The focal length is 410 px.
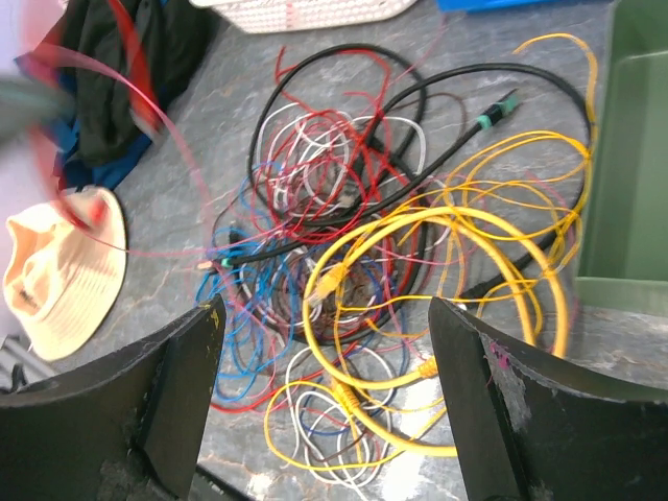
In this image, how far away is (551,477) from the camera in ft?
0.226

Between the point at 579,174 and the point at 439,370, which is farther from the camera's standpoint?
the point at 579,174

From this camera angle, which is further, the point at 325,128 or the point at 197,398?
the point at 325,128

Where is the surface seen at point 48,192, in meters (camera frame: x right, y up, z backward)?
(-0.488, 0.101, -0.696)

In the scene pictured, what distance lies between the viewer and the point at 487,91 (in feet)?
1.169

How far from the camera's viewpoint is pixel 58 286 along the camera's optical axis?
20.86 inches

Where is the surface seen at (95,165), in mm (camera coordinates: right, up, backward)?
(-358, 130, -612)

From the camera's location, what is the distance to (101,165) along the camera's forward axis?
615 millimetres

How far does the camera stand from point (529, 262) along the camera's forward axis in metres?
0.292

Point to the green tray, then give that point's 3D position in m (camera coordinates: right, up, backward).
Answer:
(626, 157), at (0.204, 0.065, -0.280)

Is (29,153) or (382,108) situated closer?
(382,108)

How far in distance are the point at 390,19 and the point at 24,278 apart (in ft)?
1.995

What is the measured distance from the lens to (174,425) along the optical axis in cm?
10.1

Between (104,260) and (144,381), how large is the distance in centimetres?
55.7

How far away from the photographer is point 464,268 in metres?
0.315

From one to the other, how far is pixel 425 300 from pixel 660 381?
0.496ft

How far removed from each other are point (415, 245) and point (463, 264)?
4.1 cm

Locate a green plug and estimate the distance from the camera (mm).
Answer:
(499, 108), 328 mm

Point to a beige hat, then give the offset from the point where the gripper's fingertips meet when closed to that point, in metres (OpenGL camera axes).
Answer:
[52, 277], offset (-0.366, -0.013, -0.383)

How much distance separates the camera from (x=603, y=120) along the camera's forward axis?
26.0 centimetres

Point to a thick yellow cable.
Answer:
[446, 220]
